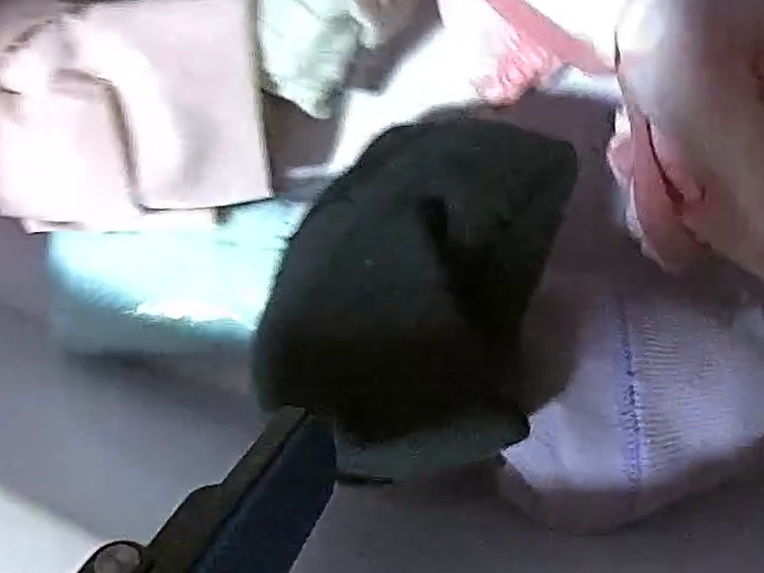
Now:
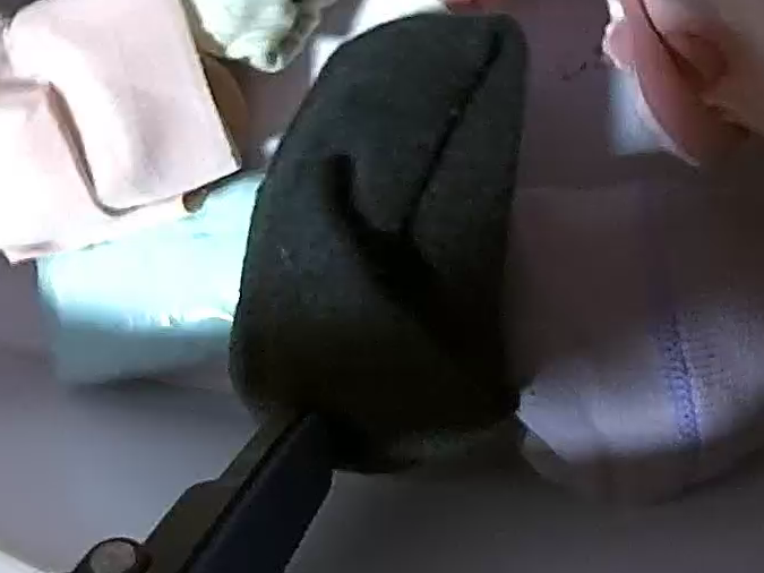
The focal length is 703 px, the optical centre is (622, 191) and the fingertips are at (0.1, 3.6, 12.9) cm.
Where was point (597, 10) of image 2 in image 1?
[604, 122]
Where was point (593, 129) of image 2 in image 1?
[582, 219]
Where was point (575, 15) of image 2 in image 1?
[585, 122]
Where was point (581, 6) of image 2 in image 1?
[591, 115]
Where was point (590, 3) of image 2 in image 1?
[599, 115]
